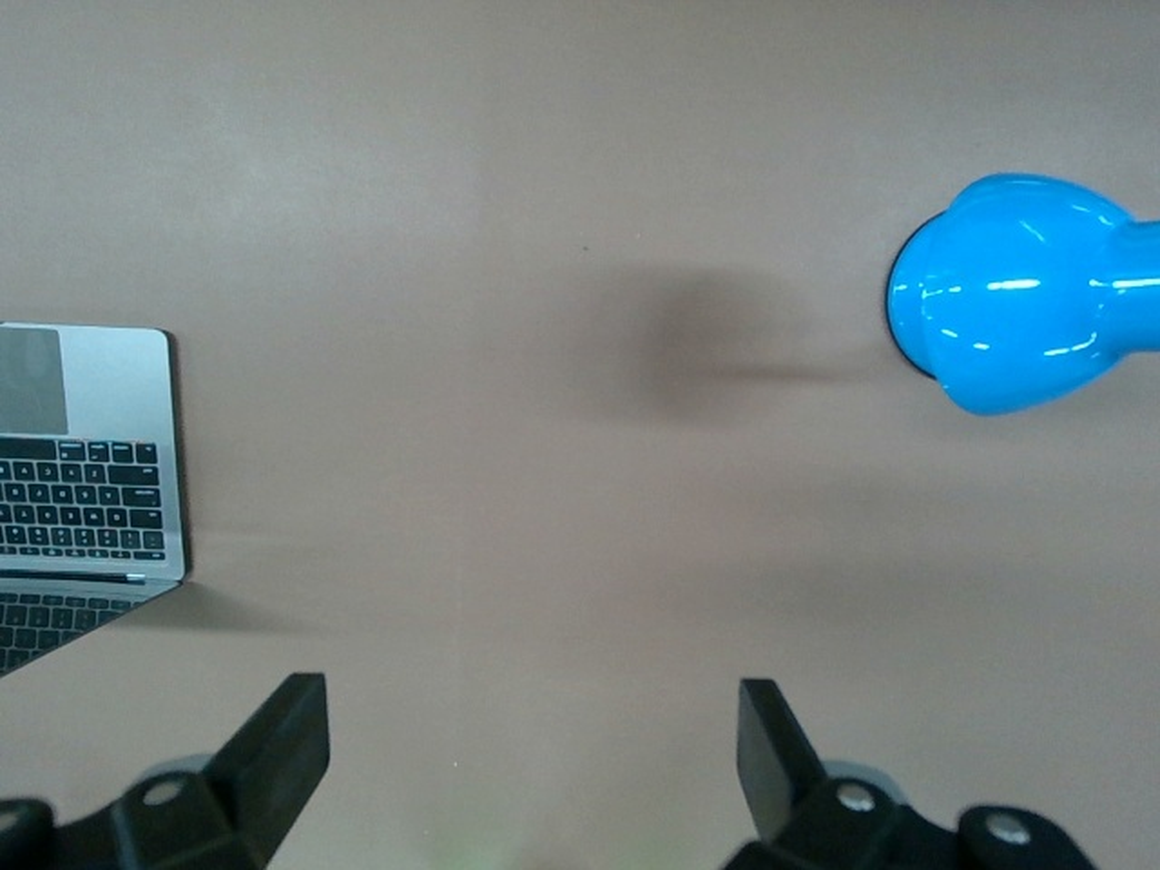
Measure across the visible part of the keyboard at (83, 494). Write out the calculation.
Physical span ≈ 10.0 cm
Edge pixels: (83, 441), (83, 557)
Apparent span = 557 − 441 = 116 px
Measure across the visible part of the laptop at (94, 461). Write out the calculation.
Physical span ≈ 23.3 cm
Edge pixels: (94, 327), (94, 628)
Apparent span = 628 − 327 = 301 px
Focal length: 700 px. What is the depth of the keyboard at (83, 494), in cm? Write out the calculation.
Distance = focal length × physical span ÷ apparent span = 700 × 10.0 ÷ 116 = 60.3 cm
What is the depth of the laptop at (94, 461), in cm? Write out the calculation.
Distance = focal length × physical span ÷ apparent span = 700 × 23.3 ÷ 301 = 54.2 cm
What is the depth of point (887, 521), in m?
0.591
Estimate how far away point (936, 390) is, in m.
0.571
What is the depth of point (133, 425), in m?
0.563
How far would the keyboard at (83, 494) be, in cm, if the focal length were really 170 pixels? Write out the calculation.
Distance = focal length × physical span ÷ apparent span = 170 × 10.0 ÷ 116 = 14.7 cm
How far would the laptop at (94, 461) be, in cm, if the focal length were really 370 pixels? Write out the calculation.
Distance = focal length × physical span ÷ apparent span = 370 × 23.3 ÷ 301 = 28.6 cm
